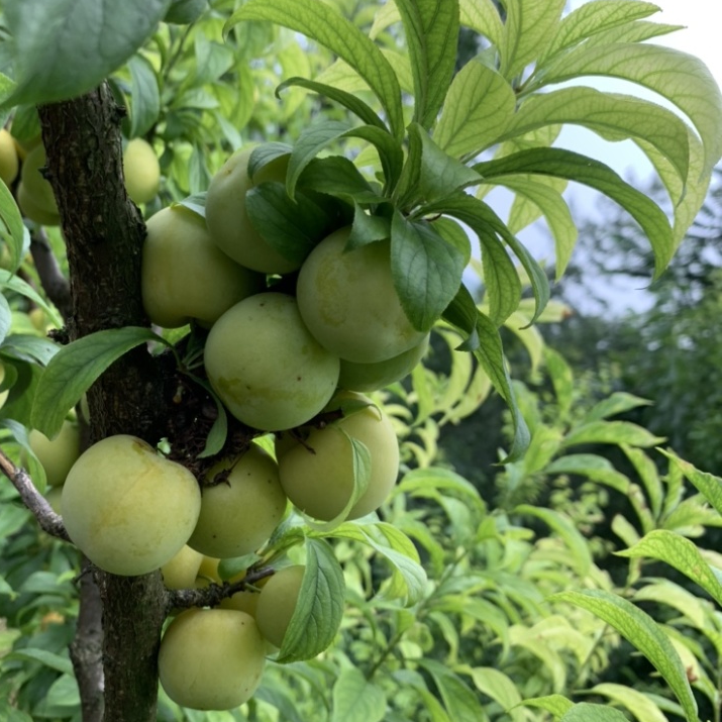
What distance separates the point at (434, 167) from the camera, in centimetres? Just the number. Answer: 30.2
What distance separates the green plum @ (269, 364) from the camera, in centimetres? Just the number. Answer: 32.3
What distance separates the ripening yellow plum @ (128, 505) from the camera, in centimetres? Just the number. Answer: 32.7
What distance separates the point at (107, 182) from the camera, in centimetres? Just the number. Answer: 32.6
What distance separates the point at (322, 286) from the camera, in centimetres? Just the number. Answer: 31.6
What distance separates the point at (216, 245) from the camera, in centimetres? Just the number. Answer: 34.4
